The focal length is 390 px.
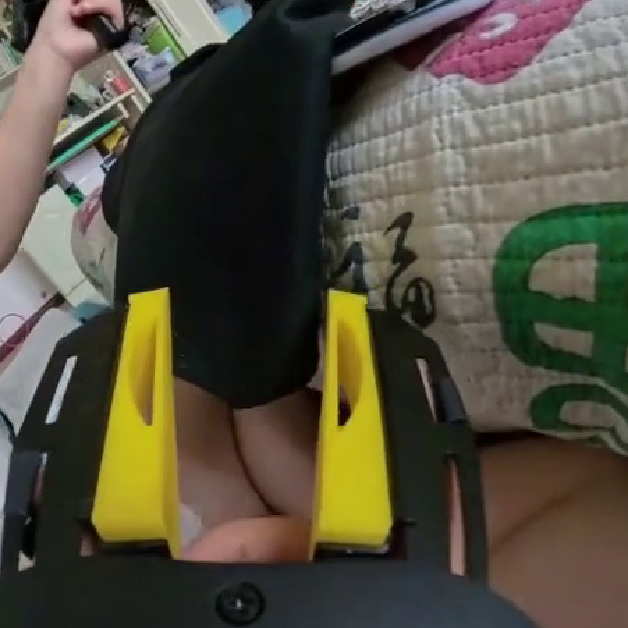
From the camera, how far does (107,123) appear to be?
3.247m

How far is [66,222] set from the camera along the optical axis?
2.897m

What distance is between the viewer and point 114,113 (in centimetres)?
326.4

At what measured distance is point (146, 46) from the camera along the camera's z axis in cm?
328.9

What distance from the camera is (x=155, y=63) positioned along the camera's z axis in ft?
10.719

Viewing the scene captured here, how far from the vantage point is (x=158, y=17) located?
3138 mm

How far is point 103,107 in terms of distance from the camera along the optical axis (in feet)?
10.005
